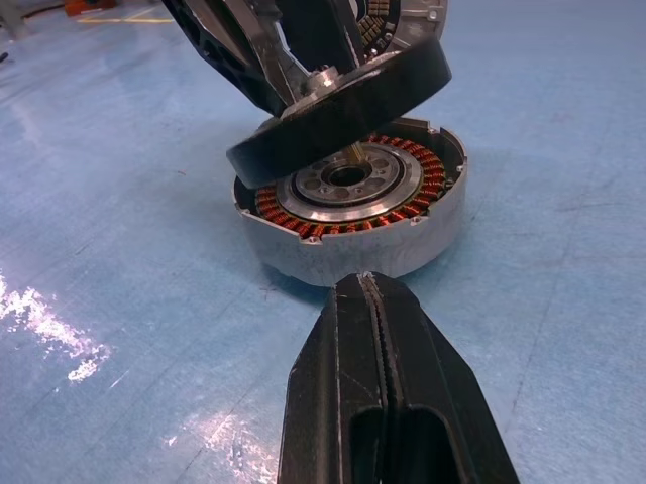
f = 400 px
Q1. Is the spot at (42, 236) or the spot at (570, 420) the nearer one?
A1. the spot at (570, 420)

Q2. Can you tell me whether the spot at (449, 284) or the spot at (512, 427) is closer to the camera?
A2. the spot at (512, 427)

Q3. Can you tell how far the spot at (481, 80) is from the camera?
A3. about 11.2 in

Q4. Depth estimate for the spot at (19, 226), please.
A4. about 9.6 in

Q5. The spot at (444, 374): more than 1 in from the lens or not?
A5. yep

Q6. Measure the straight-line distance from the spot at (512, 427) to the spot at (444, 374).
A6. about 2.5 in

